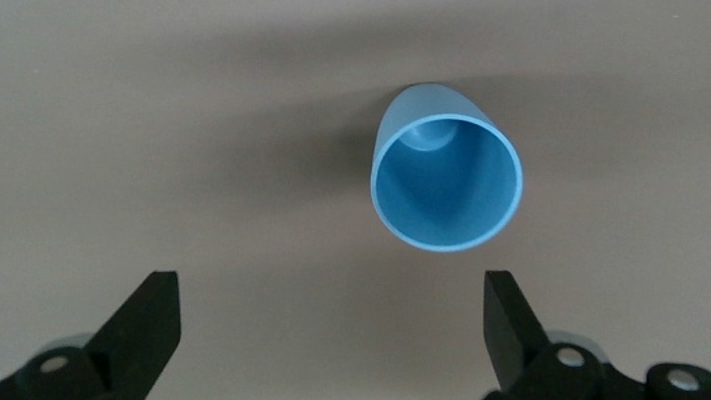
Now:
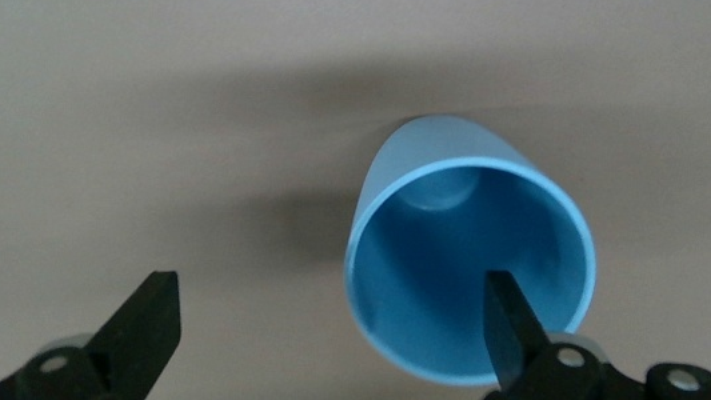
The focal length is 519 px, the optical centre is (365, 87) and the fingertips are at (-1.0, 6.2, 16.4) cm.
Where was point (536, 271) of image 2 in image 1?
[489, 188]
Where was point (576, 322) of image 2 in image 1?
[507, 218]
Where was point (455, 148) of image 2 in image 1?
[439, 108]
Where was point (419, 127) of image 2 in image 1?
[413, 93]
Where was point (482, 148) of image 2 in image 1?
[458, 108]
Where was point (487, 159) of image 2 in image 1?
[462, 115]
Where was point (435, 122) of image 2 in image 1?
[424, 89]
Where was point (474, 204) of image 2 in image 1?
[454, 145]
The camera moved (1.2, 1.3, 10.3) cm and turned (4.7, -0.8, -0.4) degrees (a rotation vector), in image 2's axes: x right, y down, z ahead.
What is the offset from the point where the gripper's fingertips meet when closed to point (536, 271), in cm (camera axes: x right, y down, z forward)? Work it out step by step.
Same point in image 1: (489, 188)
Lens distortion: small
Without the rotation = (489, 188) rotated by (-4.7, 0.8, 0.4) degrees = (498, 234)
Shift in x = 498 - 536 = -38 px
Pixels from centre = 498 - 365 = 133 px
Depth = (focal length * move right - pixels from centre * move ahead) / shift = (519 * 1.2 - 133 * 10.3) / (-38) = (622.8 - 1369.9) / (-38) = -747.1 / (-38) = 19.7 cm
Right of the camera ~ 6.6 cm
Down from the camera ~ 7.1 cm
From the fingertips = (right, down, depth) - fingertips = (6.6, 7.1, 19.7) - (-1.0, 6.2, 16.4) = (7.6, 0.9, 3.3) cm
Between the fingers? no
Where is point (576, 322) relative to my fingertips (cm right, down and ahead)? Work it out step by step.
Same point in image 1: (507, 218)
Lens distortion: small
Without the rotation = (507, 218) rotated by (-4.7, 0.8, 0.4) degrees = (517, 266)
Shift in x = 517 - 576 = -59 px
Pixels from centre = 517 - 365 = 152 px
Depth = (focal length * move right - pixels from centre * move ahead) / shift = (519 * 1.2 - 152 * 10.3) / (-59) = (622.8 - 1565.6) / (-59) = -942.8 / (-59) = 16.0 cm
Right of the camera = (x - centre x) * depth / focal length = (576 - 365) * 16.0 / 519 = 6.5 cm
Down from the camera = (y - centre y) * depth / focal length = (322 - 87) * 16.0 / 519 = 7.2 cm
From the fingertips = (right, down, depth) - fingertips = (6.5, 7.2, 16.0) - (-1.0, 6.2, 16.4) = (7.5, 1.0, -0.4) cm
Between the fingers? no
